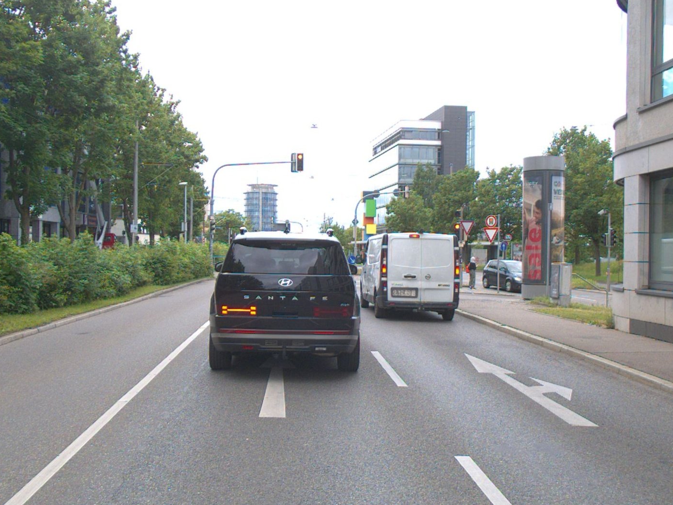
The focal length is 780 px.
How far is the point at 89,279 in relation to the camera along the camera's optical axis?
20.0m

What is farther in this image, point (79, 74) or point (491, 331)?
point (79, 74)

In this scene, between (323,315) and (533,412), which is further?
(323,315)

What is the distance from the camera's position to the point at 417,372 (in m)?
9.97

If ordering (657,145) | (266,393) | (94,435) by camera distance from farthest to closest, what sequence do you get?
(657,145)
(266,393)
(94,435)

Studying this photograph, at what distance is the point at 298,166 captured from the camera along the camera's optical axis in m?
41.3

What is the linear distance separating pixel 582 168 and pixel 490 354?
51310 millimetres

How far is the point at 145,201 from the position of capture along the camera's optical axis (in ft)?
194

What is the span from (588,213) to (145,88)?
109ft

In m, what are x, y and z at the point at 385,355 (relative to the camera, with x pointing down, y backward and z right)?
(1.43, -11.40, 0.72)

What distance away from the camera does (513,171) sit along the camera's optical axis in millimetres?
73831

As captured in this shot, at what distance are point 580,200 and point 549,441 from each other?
55.1 meters

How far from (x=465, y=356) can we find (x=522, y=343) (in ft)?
7.94

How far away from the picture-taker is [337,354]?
8.97m

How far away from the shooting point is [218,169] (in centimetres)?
4217

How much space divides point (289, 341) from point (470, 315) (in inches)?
426

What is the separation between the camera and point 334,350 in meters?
8.79

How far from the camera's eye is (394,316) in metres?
18.2

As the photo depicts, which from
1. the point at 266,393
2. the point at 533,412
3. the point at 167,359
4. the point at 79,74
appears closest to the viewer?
the point at 533,412

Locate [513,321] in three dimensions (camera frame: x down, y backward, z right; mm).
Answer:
(1385, -16517, 3727)

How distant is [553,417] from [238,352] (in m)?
3.43

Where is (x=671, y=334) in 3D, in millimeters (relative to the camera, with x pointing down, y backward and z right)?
(1295, -13000, 5544)

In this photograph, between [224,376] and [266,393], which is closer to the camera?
[266,393]
